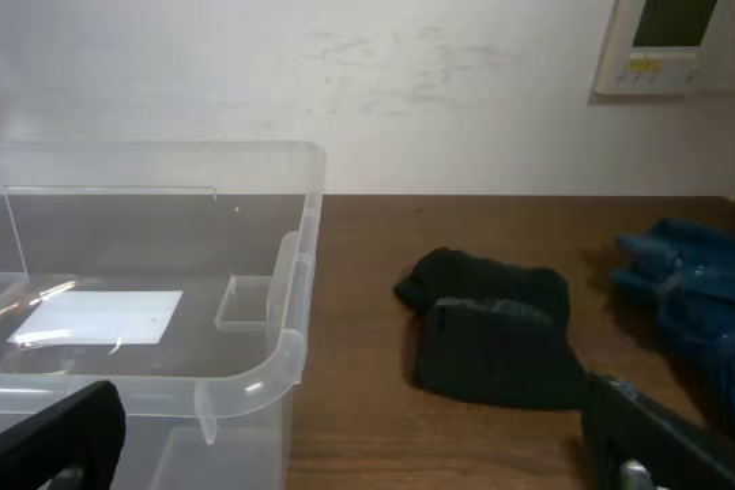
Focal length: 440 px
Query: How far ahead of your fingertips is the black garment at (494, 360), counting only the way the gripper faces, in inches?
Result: 6.9
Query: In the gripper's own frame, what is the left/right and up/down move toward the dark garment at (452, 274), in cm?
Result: right by 10.4 and down by 11.5
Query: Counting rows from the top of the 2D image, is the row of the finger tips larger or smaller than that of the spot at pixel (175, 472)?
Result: smaller
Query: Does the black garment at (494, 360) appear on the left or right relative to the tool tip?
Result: right
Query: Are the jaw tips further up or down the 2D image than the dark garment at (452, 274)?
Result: down
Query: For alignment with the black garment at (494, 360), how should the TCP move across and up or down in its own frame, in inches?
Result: right by 4.4 and down by 5.1
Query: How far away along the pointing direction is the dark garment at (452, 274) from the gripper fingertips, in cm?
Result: 27.1
